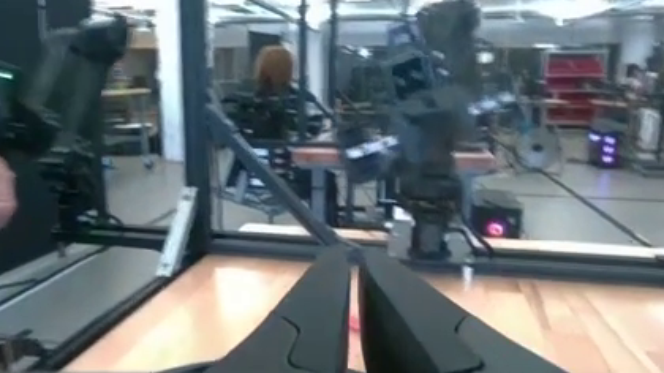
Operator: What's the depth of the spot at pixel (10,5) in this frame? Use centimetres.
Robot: 280.8 cm.
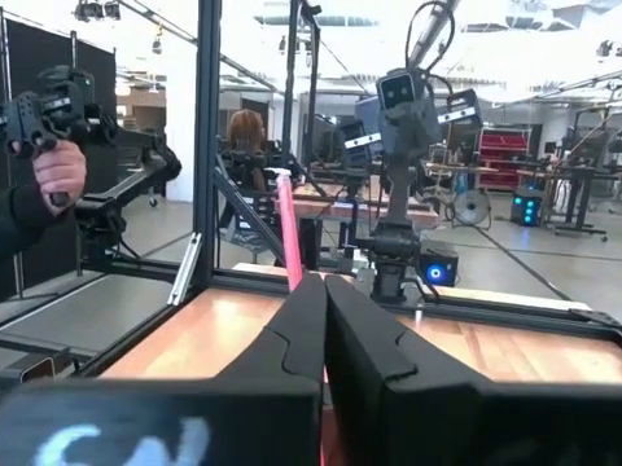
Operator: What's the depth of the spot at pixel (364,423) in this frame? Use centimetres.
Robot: 7.0 cm.
